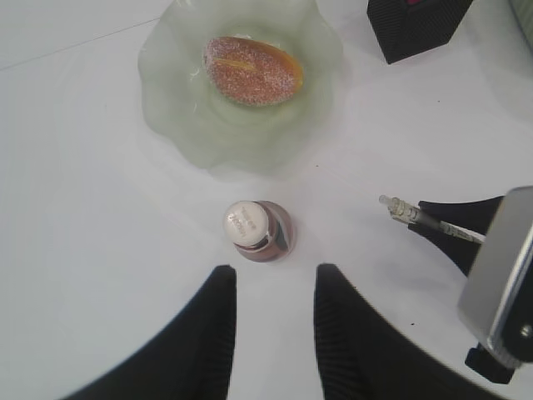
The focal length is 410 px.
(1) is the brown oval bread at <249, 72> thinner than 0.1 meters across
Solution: Yes
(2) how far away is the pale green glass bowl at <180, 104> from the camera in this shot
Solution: Approx. 0.465 meters
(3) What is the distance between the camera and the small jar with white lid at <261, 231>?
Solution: Approx. 0.291 meters
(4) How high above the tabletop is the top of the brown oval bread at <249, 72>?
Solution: Approx. 0.067 meters
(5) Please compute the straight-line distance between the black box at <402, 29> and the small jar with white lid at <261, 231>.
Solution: Approx. 0.252 meters
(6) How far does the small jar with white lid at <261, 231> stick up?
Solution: Approx. 0.166 meters
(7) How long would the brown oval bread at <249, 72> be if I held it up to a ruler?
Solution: Approx. 0.110 meters
